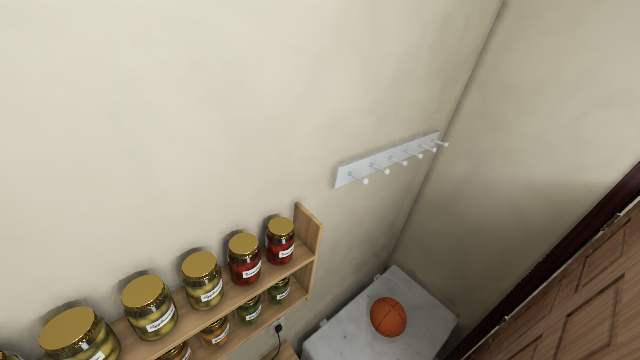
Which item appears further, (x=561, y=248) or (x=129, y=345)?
(x=561, y=248)

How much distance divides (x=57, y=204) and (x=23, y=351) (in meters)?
0.33

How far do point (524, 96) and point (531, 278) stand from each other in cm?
90.6

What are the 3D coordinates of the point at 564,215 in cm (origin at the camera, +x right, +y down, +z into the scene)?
(109.2, 15.9, 109.6)

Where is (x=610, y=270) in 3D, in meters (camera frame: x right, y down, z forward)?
(0.843, 0.263, 0.712)

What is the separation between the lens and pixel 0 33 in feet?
0.91

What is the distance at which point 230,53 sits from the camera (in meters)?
0.44

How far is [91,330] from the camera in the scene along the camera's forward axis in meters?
0.44

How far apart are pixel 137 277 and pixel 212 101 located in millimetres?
429

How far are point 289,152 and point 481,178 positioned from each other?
1.14 metres

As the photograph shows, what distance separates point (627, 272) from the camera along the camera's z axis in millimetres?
623

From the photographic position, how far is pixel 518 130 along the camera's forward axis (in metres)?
1.13

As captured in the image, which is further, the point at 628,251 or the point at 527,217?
the point at 527,217

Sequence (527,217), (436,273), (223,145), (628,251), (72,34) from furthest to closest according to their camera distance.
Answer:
1. (436,273)
2. (527,217)
3. (628,251)
4. (223,145)
5. (72,34)

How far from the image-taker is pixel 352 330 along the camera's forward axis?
144.7 cm

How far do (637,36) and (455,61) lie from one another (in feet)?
1.76

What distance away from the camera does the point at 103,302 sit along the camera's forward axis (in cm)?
52.6

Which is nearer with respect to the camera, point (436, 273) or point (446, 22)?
point (446, 22)

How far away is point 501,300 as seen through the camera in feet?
4.60

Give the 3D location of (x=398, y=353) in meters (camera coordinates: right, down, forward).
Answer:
(0.441, 0.974, 1.378)

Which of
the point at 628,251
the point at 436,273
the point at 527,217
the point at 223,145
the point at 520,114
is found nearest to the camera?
the point at 223,145

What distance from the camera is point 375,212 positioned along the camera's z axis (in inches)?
51.29

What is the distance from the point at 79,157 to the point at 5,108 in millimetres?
93
